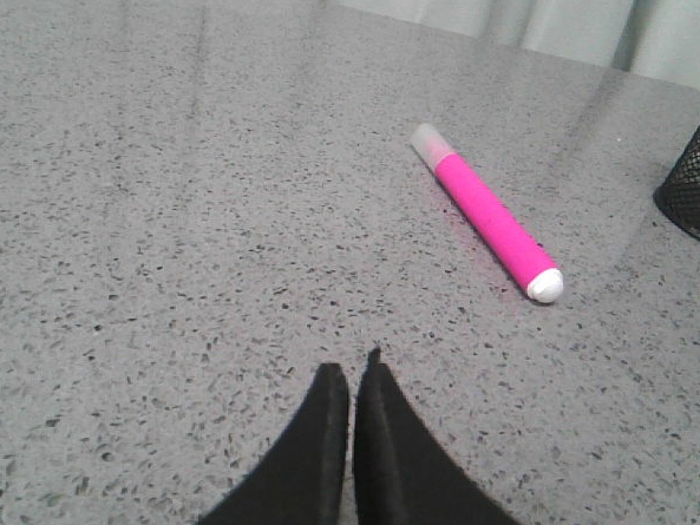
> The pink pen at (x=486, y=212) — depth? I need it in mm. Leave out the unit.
259
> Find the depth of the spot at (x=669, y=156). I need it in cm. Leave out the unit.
39.8
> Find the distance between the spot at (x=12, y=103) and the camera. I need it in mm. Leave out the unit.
270
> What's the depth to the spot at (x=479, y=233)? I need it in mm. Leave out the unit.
262
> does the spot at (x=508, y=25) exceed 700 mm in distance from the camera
no
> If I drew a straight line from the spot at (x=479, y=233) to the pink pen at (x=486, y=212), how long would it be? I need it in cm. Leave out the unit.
1.0
